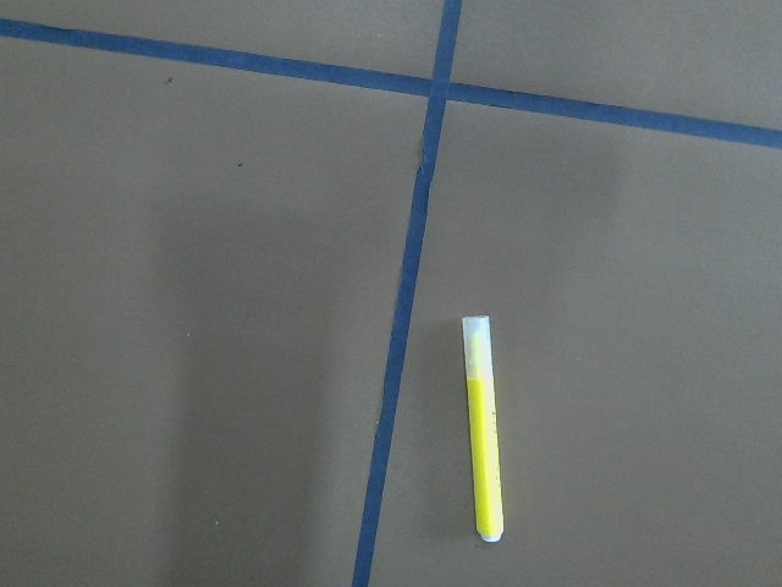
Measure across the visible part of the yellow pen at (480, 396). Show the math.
True span: about 13.2 cm
Opposite edges: (475, 317), (491, 541)
Span in pixels = sqrt((491 - 475)^2 + (541 - 317)^2) = 225 px
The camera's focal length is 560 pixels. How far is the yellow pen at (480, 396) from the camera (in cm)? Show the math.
Distance from the camera = focal length * true span / span in pixels = 560 * 13.2 / 225 = 32.9 cm
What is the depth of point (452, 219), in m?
0.334
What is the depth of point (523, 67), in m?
0.328
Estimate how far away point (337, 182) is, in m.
0.335
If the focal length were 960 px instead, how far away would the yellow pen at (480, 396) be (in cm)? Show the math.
Distance from the camera = focal length * true span / span in pixels = 960 * 13.2 / 225 = 56.3 cm
